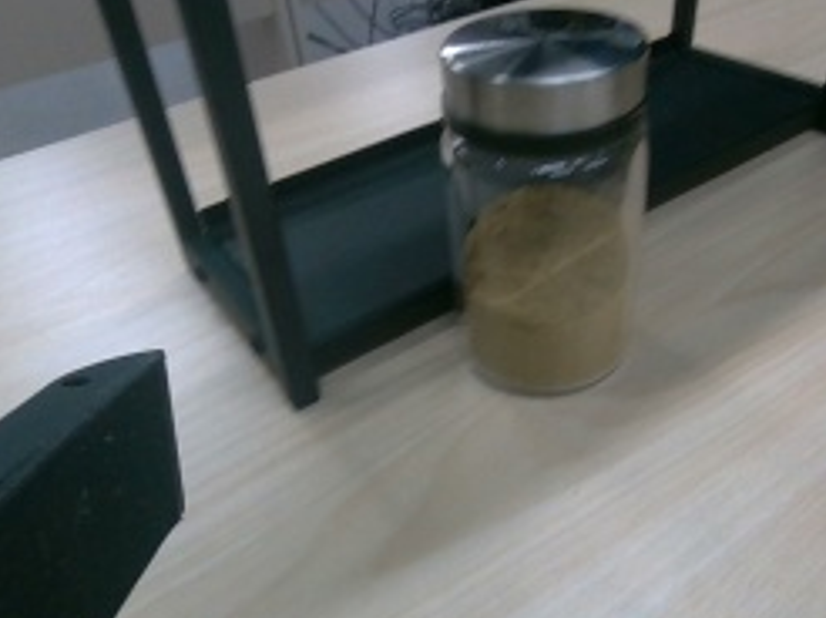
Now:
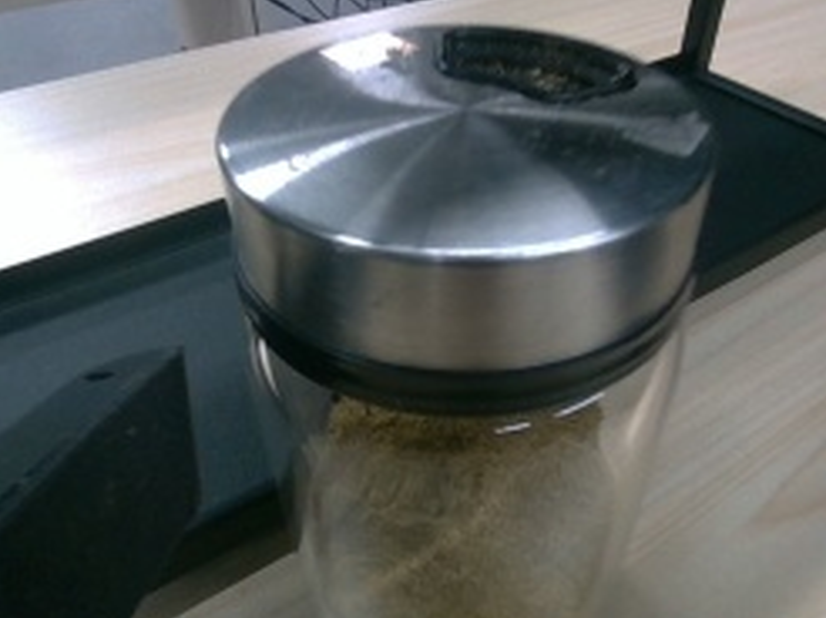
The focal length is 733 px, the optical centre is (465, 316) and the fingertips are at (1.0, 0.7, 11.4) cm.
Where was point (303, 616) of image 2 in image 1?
[456, 358]
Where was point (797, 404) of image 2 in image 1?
[752, 243]
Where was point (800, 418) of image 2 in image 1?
[754, 249]
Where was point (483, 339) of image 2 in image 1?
[545, 121]
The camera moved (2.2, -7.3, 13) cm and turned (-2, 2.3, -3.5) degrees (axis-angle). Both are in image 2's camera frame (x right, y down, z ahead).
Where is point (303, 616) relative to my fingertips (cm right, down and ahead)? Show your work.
Match in image 1: (456, 358)
Lens distortion: small
Corrected for the turn = (456, 358) rotated by (2, -2.3, 3.5) degrees = (425, 331)
Shift in y = 331 − 616 = -285 px
Pixels from centre = 331 − 316 = 15 px
Depth = (focal length × move down − pixels from centre × move ahead) / shift = (733 × (-7.3) − 15 × 13) / (-285) = (-5350.9 − 195) / (-285) = -5545.9 / (-285) = 19.5 cm
Right of the camera = (x − centre x) × depth / focal length = (303 − 465) × 19.5 / 733 = -4.3 cm
Down from the camera = (y − centre y) × depth / focal length = (616 − 316) × 19.5 / 733 = 8.0 cm
From the fingertips = (right, down, depth) − fingertips = (-4.3, 8.0, 19.5) − (1.0, 0.7, 11.4) = (-5.3, 7.3, 8.1) cm
Between the fingers? no
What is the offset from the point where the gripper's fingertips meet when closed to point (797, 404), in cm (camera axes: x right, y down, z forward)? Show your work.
Match in image 1: (752, 243)
Lens distortion: small
Corrected for the turn = (752, 243) rotated by (2, -2.3, 3.5) degrees = (724, 235)
Shift in y = 235 − 404 = -169 px
Pixels from centre = 235 − 316 = -81 px
Depth = (focal length × move down − pixels from centre × move ahead) / shift = (733 × (-7.3) − (-81) × 13) / (-169) = (-5350.9 − (-1053)) / (-169) = -4297.9 / (-169) = 25.4 cm
Right of the camera = (x − centre x) × depth / focal length = (797 − 465) × 25.4 / 733 = 11.5 cm
Down from the camera = (y − centre y) × depth / focal length = (404 − 316) × 25.4 / 733 = 3.0 cm
From the fingertips = (right, down, depth) − fingertips = (11.5, 3.0, 25.4) − (1.0, 0.7, 11.4) = (10.5, 2.3, 14.0) cm
Between the fingers? no
